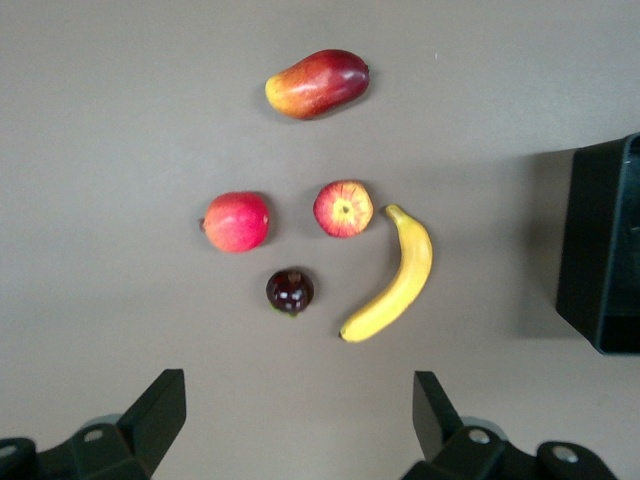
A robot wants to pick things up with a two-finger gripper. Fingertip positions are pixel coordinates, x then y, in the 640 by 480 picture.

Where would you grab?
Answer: [[262, 275], [319, 300]]

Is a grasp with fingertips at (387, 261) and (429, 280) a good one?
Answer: Yes

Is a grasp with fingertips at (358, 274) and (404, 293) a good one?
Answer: No

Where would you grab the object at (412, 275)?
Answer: [[376, 277], [422, 295]]

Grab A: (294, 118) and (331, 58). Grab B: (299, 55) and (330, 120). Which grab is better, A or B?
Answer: B

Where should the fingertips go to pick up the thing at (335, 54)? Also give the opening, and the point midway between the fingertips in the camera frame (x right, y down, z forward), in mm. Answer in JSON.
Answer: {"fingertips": [[304, 52], [331, 120]], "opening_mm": 85, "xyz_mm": [-6, -189, 463]}

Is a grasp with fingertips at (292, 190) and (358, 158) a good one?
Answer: No

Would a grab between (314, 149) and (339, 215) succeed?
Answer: No

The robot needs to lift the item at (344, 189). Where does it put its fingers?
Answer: [[306, 207], [379, 207]]

